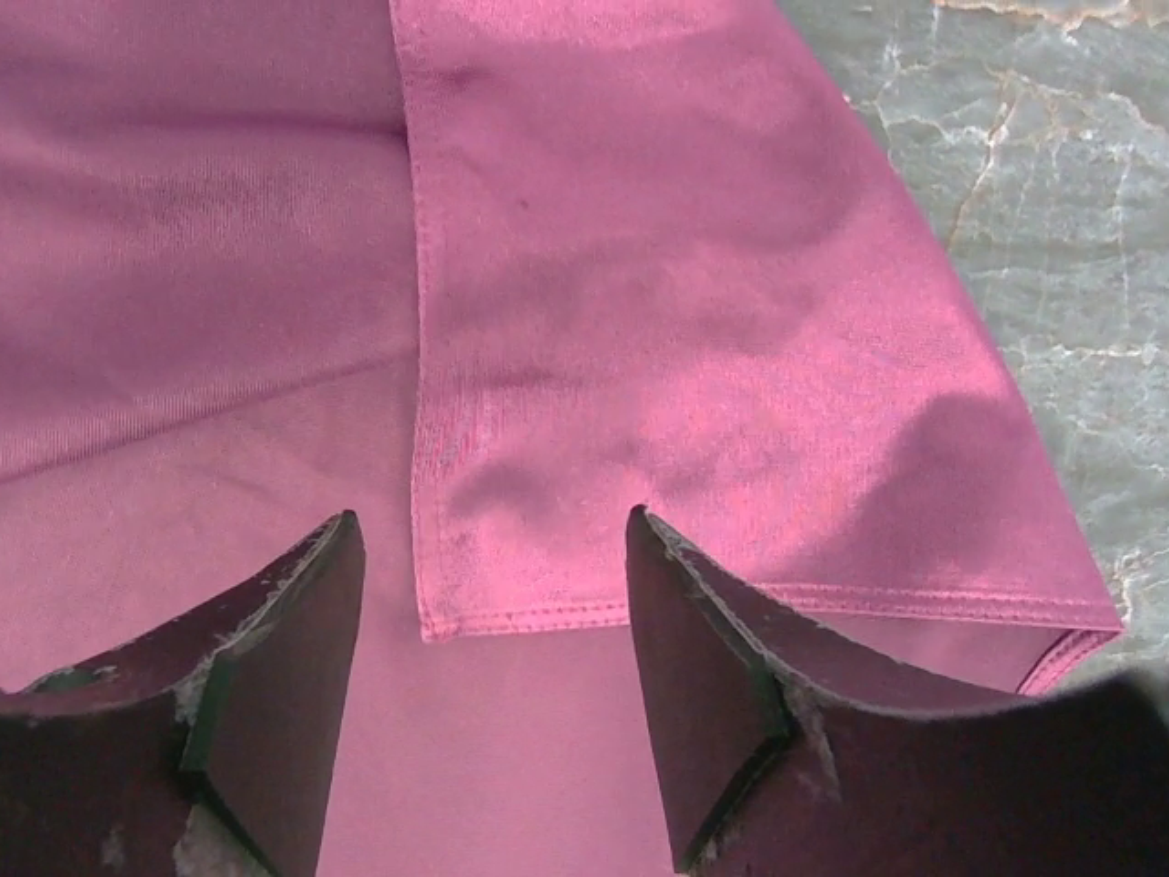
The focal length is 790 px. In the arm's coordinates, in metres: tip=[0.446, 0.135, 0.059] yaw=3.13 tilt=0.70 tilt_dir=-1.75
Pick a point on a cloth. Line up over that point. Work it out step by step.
Cloth: pixel (110, 351)
Where the gripper would land: (469, 473)
Gap right in the image ≈ -0.080 m
Gap up in the image ≈ 0.031 m
Image right, in the arm's axes = (cos(yaw), sin(yaw)) = (cos(3.13), sin(3.13)) = (-1.000, 0.012)
Image up, in the arm's axes = (-sin(yaw), cos(yaw)) = (-0.012, -1.000)
Move = gap right · image right + gap up · image up = -0.080 · (-1.000, 0.012) + 0.031 · (-0.012, -1.000) = (0.080, -0.032) m
Goal = tip + move = (0.446, 0.135) + (0.080, -0.032) = (0.526, 0.103) m
Length of the move = √(0.080² + (-0.032)²) = 0.086 m
Lined up to begin with (within 0.02 m)? 0.086 ≥ 0.02, so no
